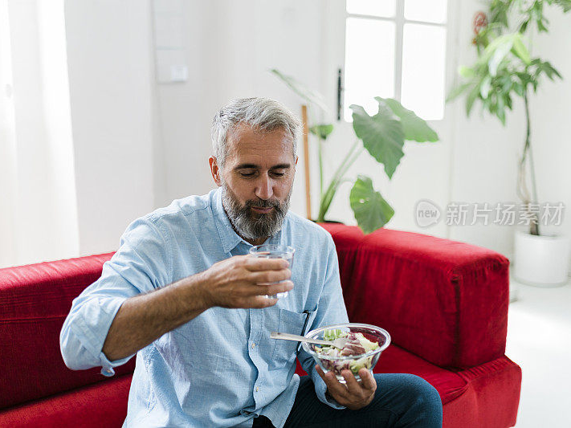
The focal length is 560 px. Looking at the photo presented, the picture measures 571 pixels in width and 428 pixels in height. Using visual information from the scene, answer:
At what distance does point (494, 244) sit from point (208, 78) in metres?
2.45

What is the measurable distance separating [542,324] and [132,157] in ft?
7.49

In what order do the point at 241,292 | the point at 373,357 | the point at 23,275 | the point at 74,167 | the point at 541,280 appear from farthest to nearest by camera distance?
the point at 541,280 → the point at 74,167 → the point at 23,275 → the point at 373,357 → the point at 241,292

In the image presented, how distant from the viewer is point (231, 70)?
109 inches

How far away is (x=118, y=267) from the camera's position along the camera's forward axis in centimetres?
101

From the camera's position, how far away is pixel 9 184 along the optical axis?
2.59m

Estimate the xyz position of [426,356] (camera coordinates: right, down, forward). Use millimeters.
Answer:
(425, 430, 1695)

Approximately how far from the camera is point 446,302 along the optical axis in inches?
63.5

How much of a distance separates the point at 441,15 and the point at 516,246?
63.4 inches

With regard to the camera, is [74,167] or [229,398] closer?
[229,398]

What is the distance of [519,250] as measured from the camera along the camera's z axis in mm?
3775

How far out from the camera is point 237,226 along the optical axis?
1185 mm

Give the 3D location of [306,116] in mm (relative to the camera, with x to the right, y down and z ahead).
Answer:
(107, -504, 2866)

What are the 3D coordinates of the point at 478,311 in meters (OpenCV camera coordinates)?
(0.56, 0.28, 1.63)

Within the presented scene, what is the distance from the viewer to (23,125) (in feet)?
8.28

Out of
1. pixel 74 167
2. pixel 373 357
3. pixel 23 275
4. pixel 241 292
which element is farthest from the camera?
pixel 74 167

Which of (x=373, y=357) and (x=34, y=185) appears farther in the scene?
(x=34, y=185)

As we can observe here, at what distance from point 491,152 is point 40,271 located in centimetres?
328

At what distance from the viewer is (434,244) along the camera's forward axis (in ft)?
5.75

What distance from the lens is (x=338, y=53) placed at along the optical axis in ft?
10.2

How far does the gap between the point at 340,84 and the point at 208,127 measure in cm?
80

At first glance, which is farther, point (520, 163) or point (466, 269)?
point (520, 163)

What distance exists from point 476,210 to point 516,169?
0.49m
